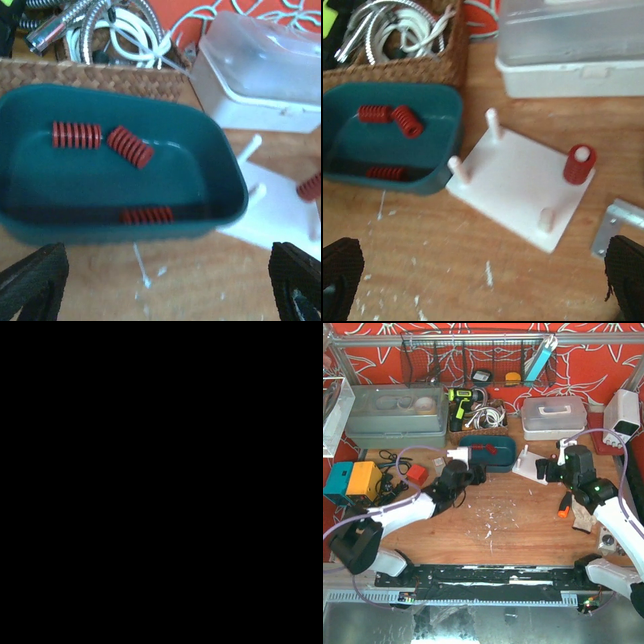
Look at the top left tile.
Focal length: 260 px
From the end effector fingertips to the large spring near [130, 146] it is 223 mm.
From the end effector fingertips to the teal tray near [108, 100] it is 234 mm.
